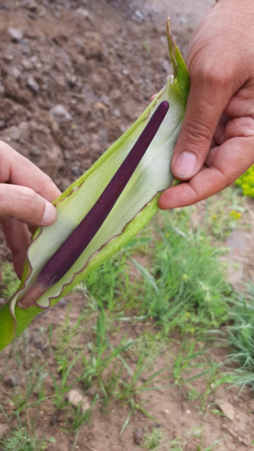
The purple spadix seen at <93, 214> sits 397 millimetres from the camera.
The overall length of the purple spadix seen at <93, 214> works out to 145 millimetres.
